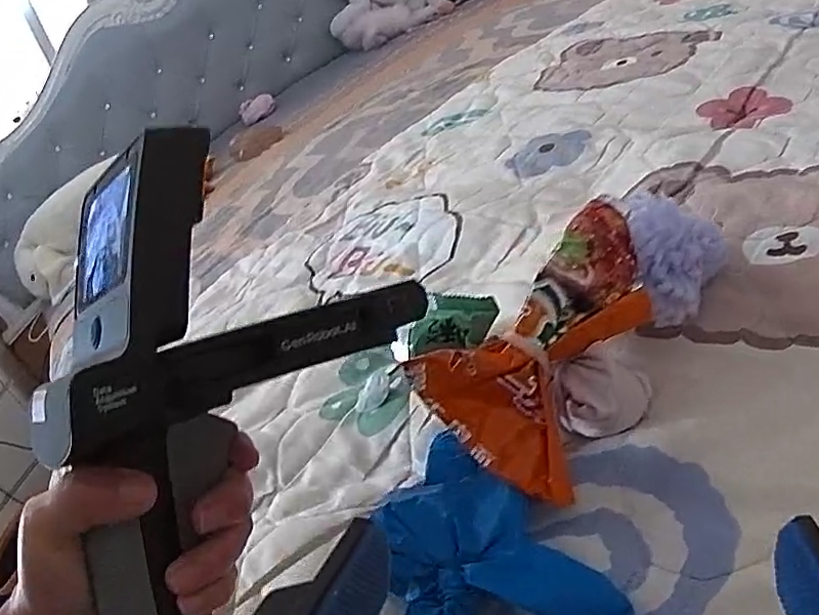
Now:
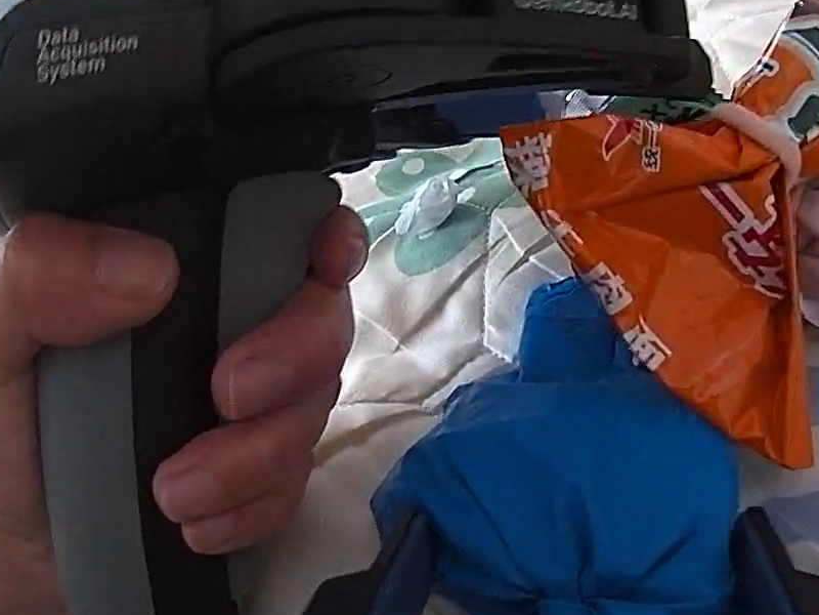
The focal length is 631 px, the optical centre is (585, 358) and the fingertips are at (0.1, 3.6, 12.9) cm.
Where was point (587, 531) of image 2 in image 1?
[456, 535]
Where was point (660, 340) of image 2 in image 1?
[489, 452]
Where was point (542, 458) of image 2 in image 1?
[437, 507]
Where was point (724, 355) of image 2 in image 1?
[521, 455]
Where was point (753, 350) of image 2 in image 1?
[536, 451]
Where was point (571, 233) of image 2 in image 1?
[439, 407]
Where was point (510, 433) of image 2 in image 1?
[422, 500]
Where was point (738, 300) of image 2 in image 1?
[526, 428]
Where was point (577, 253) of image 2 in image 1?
[443, 416]
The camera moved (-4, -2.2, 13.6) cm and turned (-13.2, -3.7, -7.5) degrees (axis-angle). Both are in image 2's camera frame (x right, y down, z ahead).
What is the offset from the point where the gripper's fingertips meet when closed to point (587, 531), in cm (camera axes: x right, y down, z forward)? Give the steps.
In image 1: (456, 535)
Lens distortion: small
With the camera's turn undone = (456, 535) rotated by (13.2, 3.7, 7.5) degrees = (490, 370)
Shift in y = 370 - 531 = -161 px
Pixels from centre = 370 - 358 = 12 px
Depth = (focal length · move down - pixels from centre · move ahead) / shift = (631 · (-2.2) - 12 · 13.6) / (-161) = (-1388.2 - 163.2) / (-161) = -1551.4 / (-161) = 9.6 cm
Right of the camera = (x - centre x) · depth / focal length = (587 - 585) · 9.6 / 631 = 0.0 cm
Down from the camera = (y - centre y) · depth / focal length = (531 - 358) · 9.6 / 631 = 2.6 cm
From the fingertips = (right, down, depth) - fingertips = (0.0, 2.6, 9.6) - (0.1, 3.6, 12.9) = (-0.1, -1.0, -3.3) cm
Between the fingers? maybe
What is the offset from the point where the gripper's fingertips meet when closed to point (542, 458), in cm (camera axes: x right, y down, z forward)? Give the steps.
In image 1: (437, 507)
Lens distortion: too large to triangulate
Depth ≈ 10.9 cm
Right of the camera = (x - centre x) · depth / focal length = (542 - 585) · 10.9 / 631 = -0.7 cm
Down from the camera = (y - centre y) · depth / focal length = (458 - 358) · 10.9 / 631 = 1.7 cm
From the fingertips = (right, down, depth) - fingertips = (-0.7, 1.7, 10.9) - (0.1, 3.6, 12.9) = (-0.8, -1.9, -2.0) cm
Between the fingers? no
